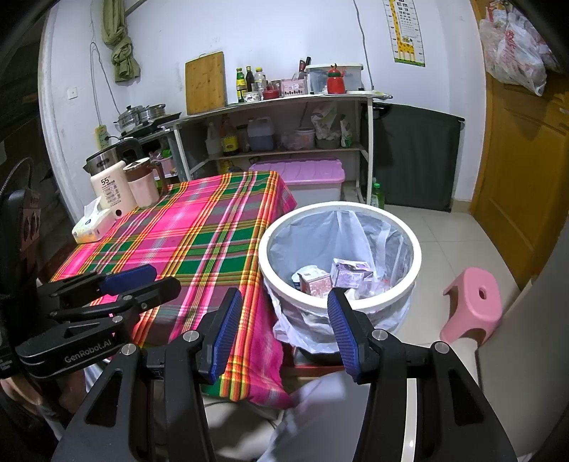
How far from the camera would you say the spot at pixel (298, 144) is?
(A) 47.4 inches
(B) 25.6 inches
(A) 47.4 inches
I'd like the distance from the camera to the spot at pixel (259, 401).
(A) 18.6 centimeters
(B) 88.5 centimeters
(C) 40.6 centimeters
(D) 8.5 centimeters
(A) 18.6 centimeters
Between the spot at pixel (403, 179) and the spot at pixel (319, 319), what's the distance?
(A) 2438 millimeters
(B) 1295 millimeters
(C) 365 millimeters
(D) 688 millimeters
(B) 1295 millimeters
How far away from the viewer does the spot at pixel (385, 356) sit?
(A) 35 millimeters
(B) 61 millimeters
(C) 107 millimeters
(B) 61 millimeters
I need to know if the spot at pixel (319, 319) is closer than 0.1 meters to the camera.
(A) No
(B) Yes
(A) No
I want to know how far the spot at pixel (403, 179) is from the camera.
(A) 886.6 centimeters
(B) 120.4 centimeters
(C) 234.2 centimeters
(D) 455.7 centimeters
(B) 120.4 centimeters
